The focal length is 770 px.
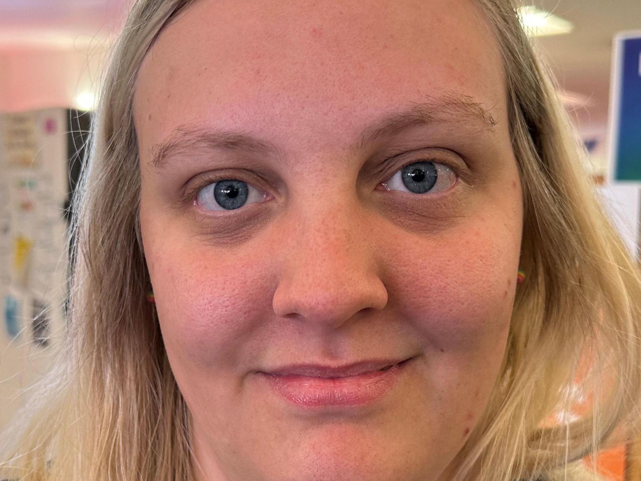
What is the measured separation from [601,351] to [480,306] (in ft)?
1.48

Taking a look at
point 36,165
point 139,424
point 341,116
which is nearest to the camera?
point 341,116

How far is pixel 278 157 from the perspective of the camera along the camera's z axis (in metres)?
0.77

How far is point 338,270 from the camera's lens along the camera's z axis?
721 millimetres

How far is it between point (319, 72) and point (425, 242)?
20 cm

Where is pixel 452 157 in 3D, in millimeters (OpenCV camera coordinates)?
(139, -88, 814)

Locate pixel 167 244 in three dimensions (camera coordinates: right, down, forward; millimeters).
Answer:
(-166, 4, 826)

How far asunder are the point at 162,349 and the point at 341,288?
434 millimetres

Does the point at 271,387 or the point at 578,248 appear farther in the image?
the point at 578,248

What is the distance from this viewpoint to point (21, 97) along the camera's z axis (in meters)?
11.1

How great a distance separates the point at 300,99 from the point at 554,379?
1.91 feet

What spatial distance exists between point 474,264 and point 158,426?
0.51m

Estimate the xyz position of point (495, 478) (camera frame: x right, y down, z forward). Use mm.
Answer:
(216, 293, 972)

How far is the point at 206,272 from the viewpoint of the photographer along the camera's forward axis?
782 millimetres

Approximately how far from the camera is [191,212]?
828 millimetres

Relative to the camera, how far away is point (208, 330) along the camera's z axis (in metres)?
0.77

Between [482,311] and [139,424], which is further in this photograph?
[139,424]

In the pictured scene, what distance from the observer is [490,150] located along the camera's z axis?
2.73 feet

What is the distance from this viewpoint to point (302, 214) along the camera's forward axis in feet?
2.47

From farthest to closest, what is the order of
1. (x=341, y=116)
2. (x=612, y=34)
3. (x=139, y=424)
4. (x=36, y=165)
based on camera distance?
(x=612, y=34) > (x=36, y=165) > (x=139, y=424) > (x=341, y=116)

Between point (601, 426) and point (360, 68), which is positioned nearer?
point (360, 68)

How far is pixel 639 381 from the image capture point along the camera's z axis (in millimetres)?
1127

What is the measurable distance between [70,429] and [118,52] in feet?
1.75
